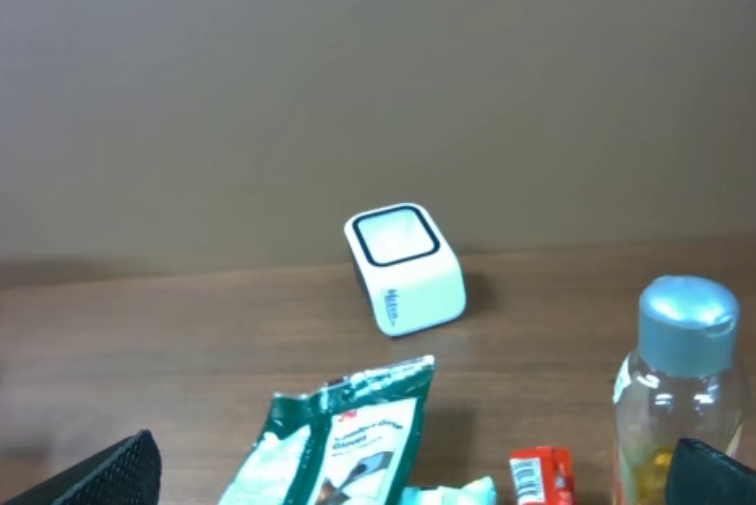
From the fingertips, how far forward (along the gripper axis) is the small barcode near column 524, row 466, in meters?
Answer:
~0.146 m
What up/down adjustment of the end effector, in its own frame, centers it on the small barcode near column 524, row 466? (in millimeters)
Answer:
down by 146 mm
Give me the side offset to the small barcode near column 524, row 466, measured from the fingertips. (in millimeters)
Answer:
right by 60 mm
